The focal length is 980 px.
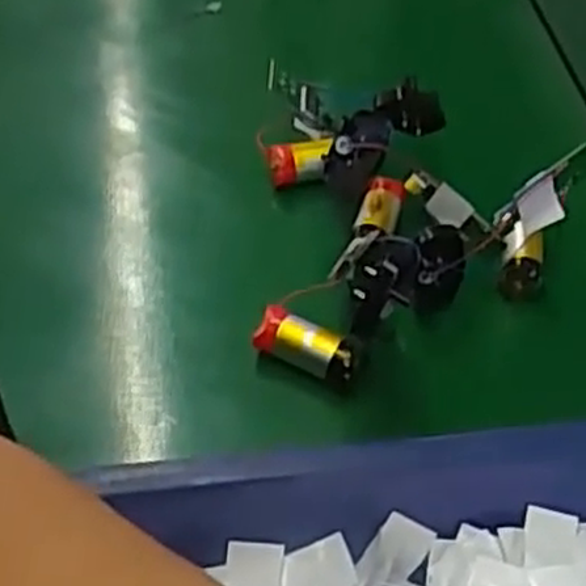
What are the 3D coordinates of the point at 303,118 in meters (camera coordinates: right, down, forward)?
(0.005, -0.069, 0.390)

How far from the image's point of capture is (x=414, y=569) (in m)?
0.270

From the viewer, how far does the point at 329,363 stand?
0.319 metres

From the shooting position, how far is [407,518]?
0.885 ft

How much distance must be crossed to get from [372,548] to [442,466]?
0.097ft

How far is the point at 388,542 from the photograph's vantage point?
0.885 ft

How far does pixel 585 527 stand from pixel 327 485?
0.076m

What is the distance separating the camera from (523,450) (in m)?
0.270

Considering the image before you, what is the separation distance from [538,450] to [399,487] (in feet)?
0.133

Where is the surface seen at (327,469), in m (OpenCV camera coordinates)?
(0.010, 0.048, 0.267)

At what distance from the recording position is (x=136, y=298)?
419 millimetres

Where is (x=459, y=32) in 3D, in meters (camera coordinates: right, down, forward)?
(0.096, -0.150, 0.552)

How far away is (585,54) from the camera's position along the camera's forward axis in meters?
0.778

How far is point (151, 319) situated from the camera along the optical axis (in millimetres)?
422

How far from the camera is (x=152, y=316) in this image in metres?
0.421
